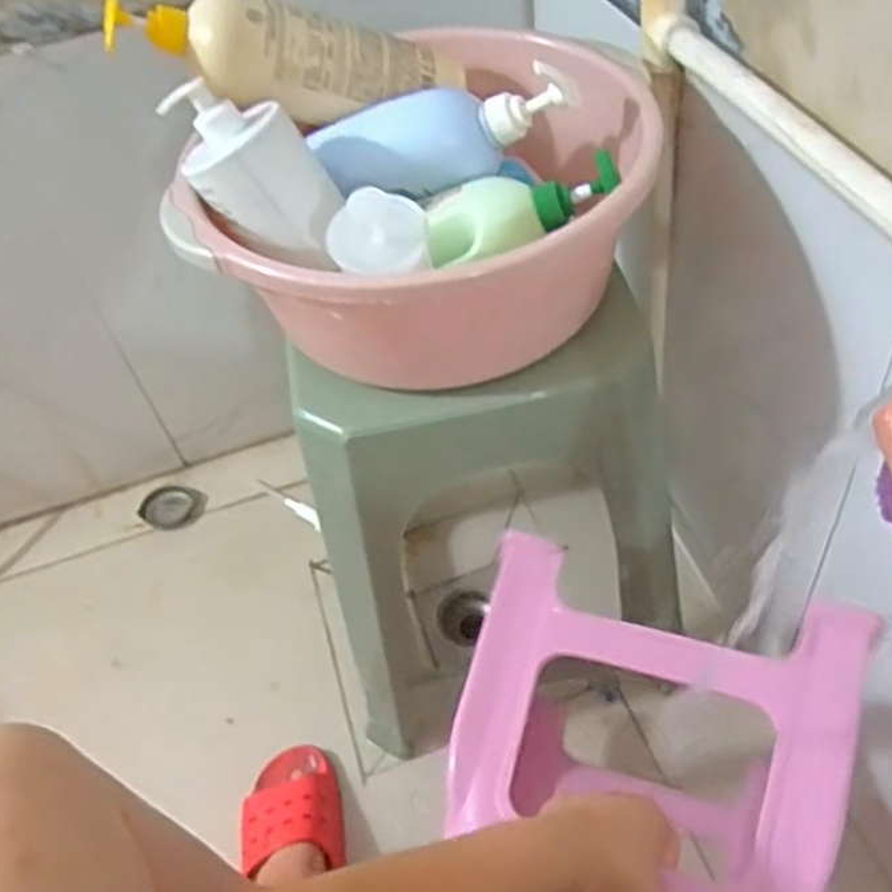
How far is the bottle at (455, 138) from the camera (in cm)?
67.0
